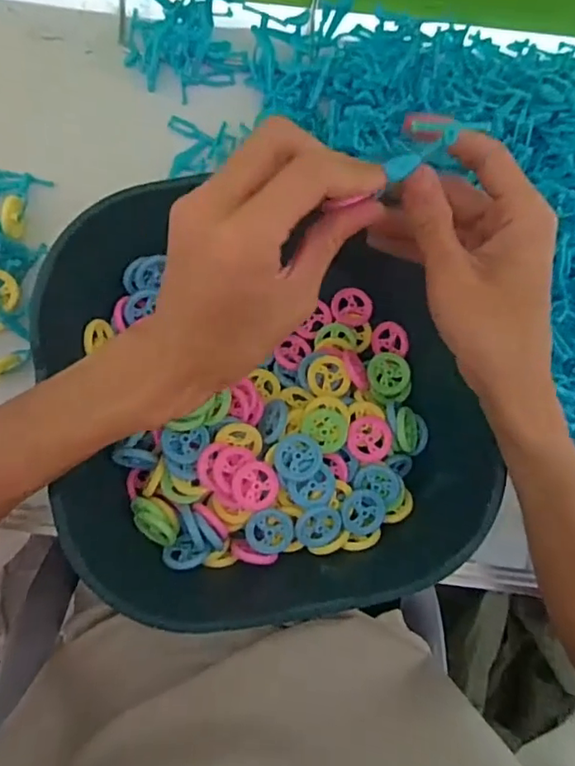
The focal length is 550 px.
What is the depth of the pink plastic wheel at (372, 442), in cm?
35.8
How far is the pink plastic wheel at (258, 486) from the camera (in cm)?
33.9
